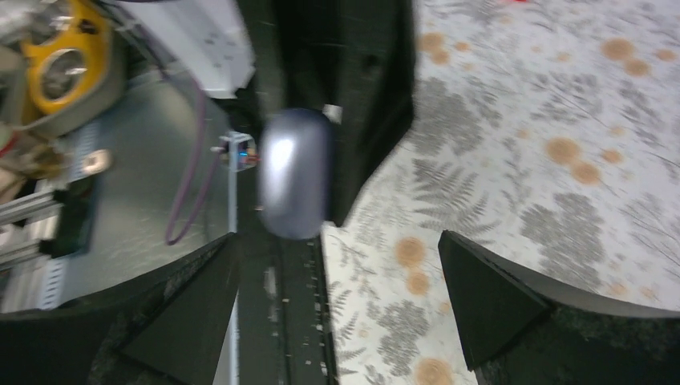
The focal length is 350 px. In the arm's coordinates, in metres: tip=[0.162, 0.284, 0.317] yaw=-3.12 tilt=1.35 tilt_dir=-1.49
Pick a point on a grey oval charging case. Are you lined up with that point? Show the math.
Grey oval charging case: at (293, 176)
Going straight down, the gripper lands at: (417, 323)
Error right in the picture: about -0.016 m
Error up in the picture: about 0.025 m
Picture right, in the arm's axes = (cos(yaw), sin(yaw)) = (cos(-3.12), sin(-3.12)) = (-1.000, -0.022)
Picture up, in the arm's axes = (-sin(yaw), cos(yaw)) = (0.022, -1.000)
Move = error right * picture right + error up * picture up = -0.016 * (-1.000, -0.022) + 0.025 * (0.022, -1.000) = (0.017, -0.025) m
Target = tip + move = (0.162, 0.284) + (0.017, -0.025) = (0.179, 0.259) m
Distance to move = sqrt(0.017^2 + (-0.025)^2) = 0.030 m
Lined up (within 0.02 m)? 0.030 >= 0.02, so no
